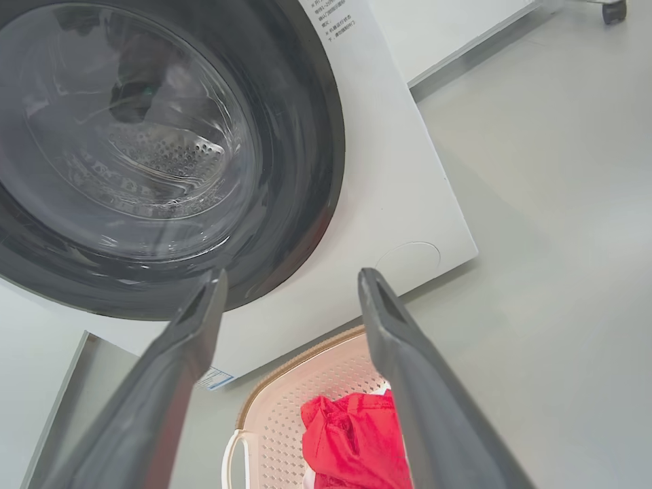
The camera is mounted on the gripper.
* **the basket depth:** 490 millimetres
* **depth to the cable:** No cable visible
